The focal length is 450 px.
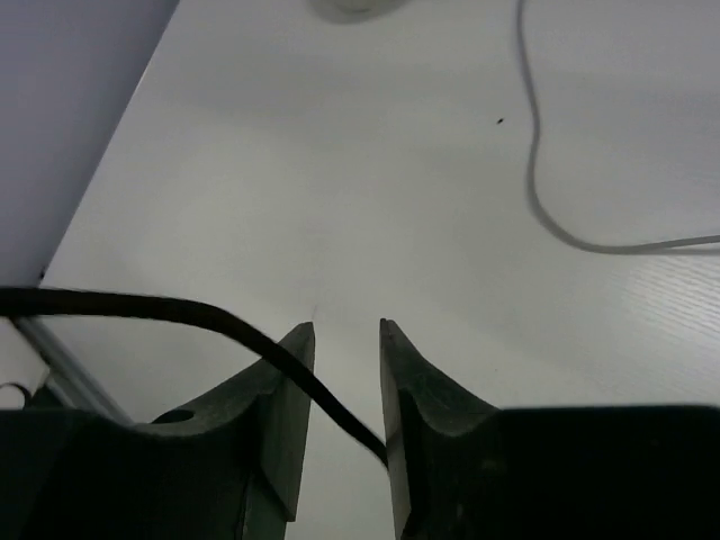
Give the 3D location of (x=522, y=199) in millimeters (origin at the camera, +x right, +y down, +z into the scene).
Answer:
(110, -51, 305)

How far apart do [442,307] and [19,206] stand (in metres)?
0.61

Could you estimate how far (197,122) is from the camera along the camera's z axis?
0.51m

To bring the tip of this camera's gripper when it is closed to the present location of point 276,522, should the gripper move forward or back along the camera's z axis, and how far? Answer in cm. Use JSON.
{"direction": "back", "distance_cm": 8.1}

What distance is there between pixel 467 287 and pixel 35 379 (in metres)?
0.54

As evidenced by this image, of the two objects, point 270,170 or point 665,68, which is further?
point 270,170

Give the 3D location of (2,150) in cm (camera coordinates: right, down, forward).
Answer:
(-46.3, -15.9, 56.6)

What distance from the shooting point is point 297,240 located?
0.40 m

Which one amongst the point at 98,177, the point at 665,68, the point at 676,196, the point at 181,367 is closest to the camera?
the point at 676,196

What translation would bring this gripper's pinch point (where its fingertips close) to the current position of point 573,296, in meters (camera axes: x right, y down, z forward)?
(0.136, -0.005, 0.124)

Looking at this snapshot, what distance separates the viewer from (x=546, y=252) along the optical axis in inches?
11.34

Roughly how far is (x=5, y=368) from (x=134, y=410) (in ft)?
0.90

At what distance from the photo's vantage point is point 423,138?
1.170 feet

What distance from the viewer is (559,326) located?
273mm

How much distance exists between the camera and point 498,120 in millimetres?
328

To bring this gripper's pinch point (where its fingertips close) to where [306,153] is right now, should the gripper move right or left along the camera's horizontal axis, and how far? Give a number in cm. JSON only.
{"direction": "left", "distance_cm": 4.7}

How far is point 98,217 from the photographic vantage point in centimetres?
56.8

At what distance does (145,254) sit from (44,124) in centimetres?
27.0

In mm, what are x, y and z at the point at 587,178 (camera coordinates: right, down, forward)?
(147, -62, 287)

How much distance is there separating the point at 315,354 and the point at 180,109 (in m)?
0.52

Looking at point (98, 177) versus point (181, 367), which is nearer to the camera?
point (181, 367)

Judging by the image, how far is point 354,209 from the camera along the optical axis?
37.2 centimetres

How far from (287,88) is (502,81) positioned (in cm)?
22.1

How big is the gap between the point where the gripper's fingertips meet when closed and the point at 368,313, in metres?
0.19

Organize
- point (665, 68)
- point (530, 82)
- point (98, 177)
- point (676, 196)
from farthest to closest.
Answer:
point (98, 177), point (530, 82), point (665, 68), point (676, 196)

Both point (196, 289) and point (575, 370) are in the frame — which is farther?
point (196, 289)

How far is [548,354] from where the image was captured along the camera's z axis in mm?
272
